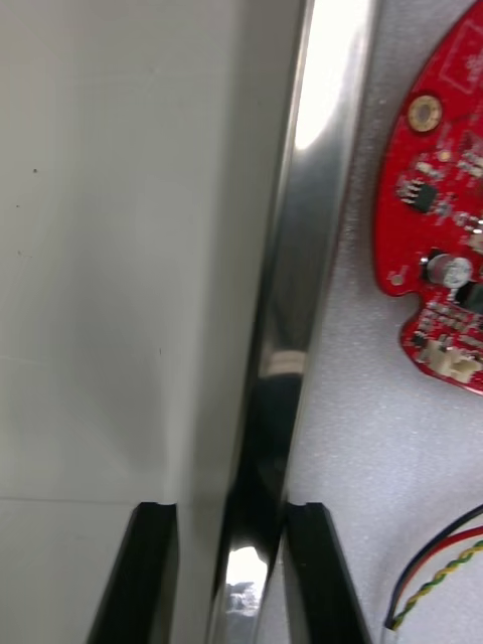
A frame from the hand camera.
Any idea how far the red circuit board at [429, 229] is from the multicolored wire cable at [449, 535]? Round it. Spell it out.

four inches

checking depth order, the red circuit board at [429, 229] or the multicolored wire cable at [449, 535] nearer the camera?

the red circuit board

